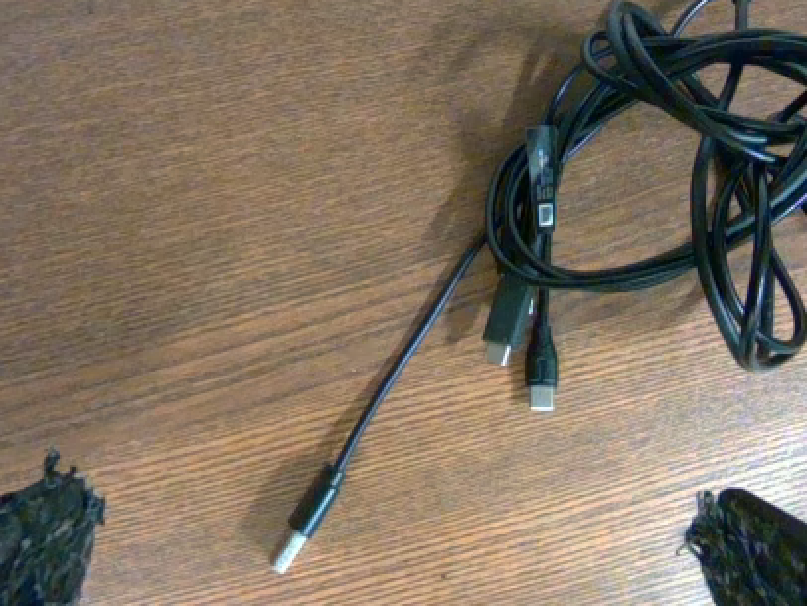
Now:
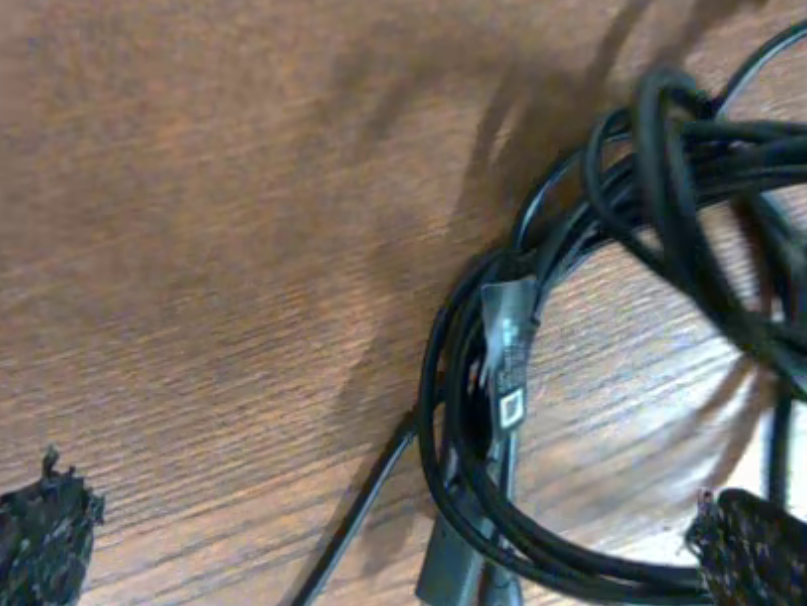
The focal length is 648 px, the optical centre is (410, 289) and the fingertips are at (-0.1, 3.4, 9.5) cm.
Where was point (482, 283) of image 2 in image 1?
[525, 144]
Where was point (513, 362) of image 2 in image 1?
[546, 181]
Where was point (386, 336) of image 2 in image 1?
[463, 187]
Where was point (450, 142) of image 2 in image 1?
[504, 72]
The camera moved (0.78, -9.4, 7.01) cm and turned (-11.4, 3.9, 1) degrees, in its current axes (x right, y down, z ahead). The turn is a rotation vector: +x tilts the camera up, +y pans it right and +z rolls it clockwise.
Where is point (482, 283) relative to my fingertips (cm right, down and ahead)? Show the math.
In image 1: (525, 144)
Lens distortion: small
Without the rotation = (525, 144) rotated by (11.4, -3.9, -1) degrees = (482, 1)
Shift in y = 1 - 283 = -282 px
Pixels from centre = 1 - 289 = -288 px
Depth = (focal length × move down - pixels from centre × move ahead) / shift = (648 × (-9.4) - (-288) × 7.01) / (-282) = (-6091.2 - (-2018.88)) / (-282) = -4072.32 / (-282) = 14.4 cm
Right of the camera = (x - centre x) × depth / focal length = (482 - 410) × 14.4 / 648 = 1.6 cm
Down from the camera = (y - centre y) × depth / focal length = (283 - 289) × 14.4 / 648 = -0.1 cm
From the fingertips = (right, down, depth) - fingertips = (1.6, -0.1, 14.4) - (-0.1, 3.4, 9.5) = (1.7, -3.5, 4.9) cm
Would the fingertips close on that exact spot? no
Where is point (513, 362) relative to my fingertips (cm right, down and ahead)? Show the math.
In image 1: (546, 181)
Lens distortion: small
Without the rotation = (546, 181) rotated by (11.4, -3.9, -1) degrees = (503, 42)
Shift in y = 42 - 362 = -320 px
Pixels from centre = 42 - 289 = -247 px
Depth = (focal length × move down - pixels from centre × move ahead) / shift = (648 × (-9.4) - (-247) × 7.01) / (-320) = (-6091.2 - (-1731.47)) / (-320) = -4359.73 / (-320) = 13.6 cm
Right of the camera = (x - centre x) × depth / focal length = (513 - 410) × 13.6 / 648 = 2.2 cm
Down from the camera = (y - centre y) × depth / focal length = (362 - 289) × 13.6 / 648 = 1.5 cm
From the fingertips = (right, down, depth) - fingertips = (2.2, 1.5, 13.6) - (-0.1, 3.4, 9.5) = (2.3, -1.9, 4.1) cm
Would the fingertips close on that exact spot? no
